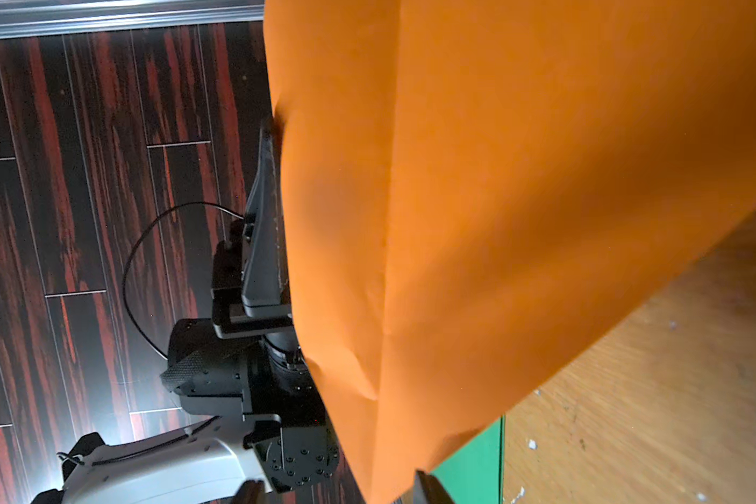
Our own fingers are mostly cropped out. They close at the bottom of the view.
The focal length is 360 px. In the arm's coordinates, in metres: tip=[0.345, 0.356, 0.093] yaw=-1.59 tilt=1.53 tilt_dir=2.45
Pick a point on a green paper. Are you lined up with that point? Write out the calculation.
Green paper: pixel (476, 485)
Where the gripper would land if it went straight down: (654, 476)
Gap right in the image ~ 0.039 m, after correcting for the viewing angle (in raw pixels, the point is left of the landing spot)
Gap up in the image ~ -0.135 m
Image right, in the arm's axes = (cos(yaw), sin(yaw)) = (cos(-1.59), sin(-1.59)) = (-0.019, -1.000)
Image up, in the arm's axes = (-sin(yaw), cos(yaw)) = (1.000, -0.019)
Move = gap right * image right + gap up * image up = 0.039 * (-0.019, -1.000) + (-0.135) * (1.000, -0.019) = (-0.136, -0.036) m
Target = tip + move = (0.345, 0.356) + (-0.136, -0.036) = (0.209, 0.320) m
Length of the move = sqrt((-0.136)**2 + (-0.036)**2) = 0.141 m
Lined up (within 0.02 m)? 0.141 >= 0.02, so no
